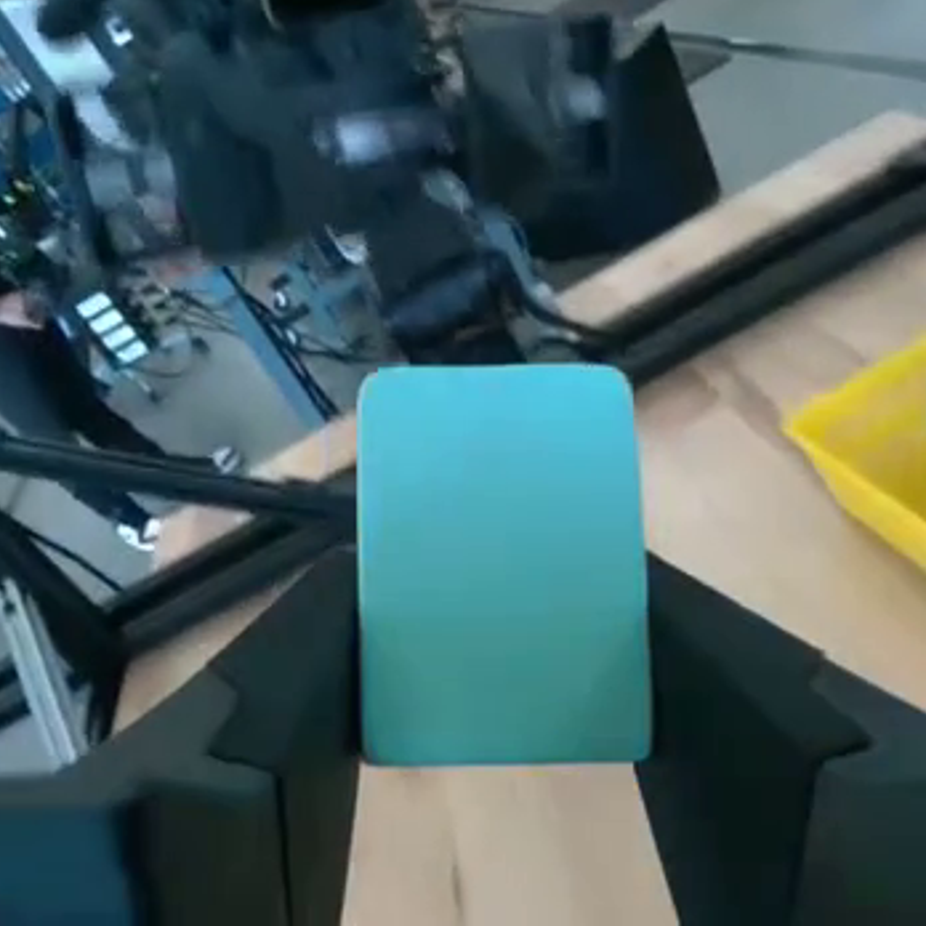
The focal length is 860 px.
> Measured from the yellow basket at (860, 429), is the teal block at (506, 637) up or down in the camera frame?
down
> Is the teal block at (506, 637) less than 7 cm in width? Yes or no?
yes
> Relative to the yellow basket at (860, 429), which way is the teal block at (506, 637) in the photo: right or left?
left
